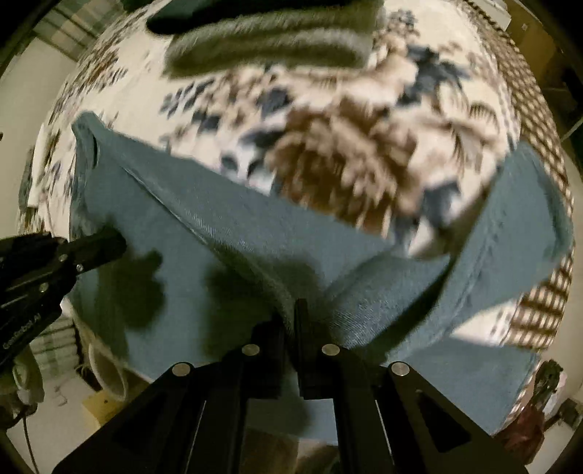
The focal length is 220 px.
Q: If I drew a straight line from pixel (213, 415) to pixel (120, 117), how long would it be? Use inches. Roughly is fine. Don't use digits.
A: Twenty inches.
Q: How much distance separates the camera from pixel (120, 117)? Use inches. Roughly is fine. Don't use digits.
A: Eleven inches.
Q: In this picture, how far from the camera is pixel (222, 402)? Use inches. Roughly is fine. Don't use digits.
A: Two inches.
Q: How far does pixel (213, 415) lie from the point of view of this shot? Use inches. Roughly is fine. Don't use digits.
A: Two inches.
